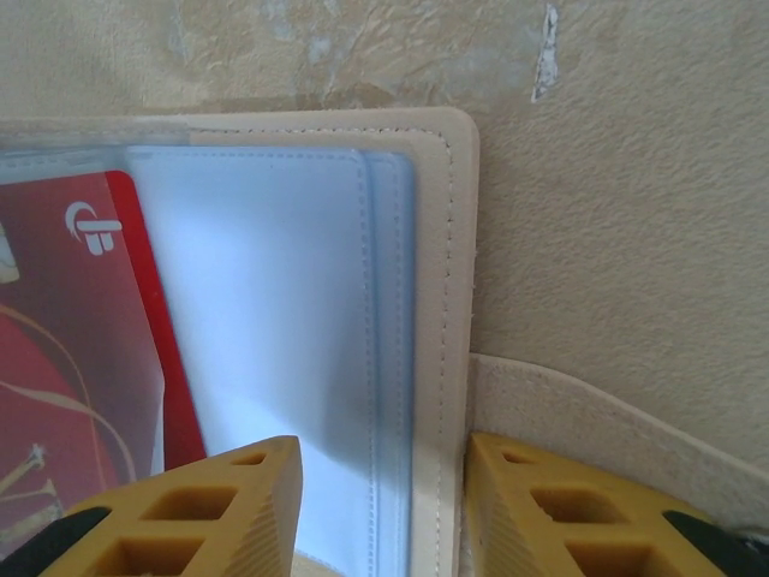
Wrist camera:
wrist image vertical delta from the gripper's centerline to the red credit card at (89, 354) ... 0.016 m up.
required lateral move for the red credit card at (89, 354) ... Left.
the beige wallet target offset from the jaw tips ... 0.008 m right / 0.060 m up / 0.005 m forward.
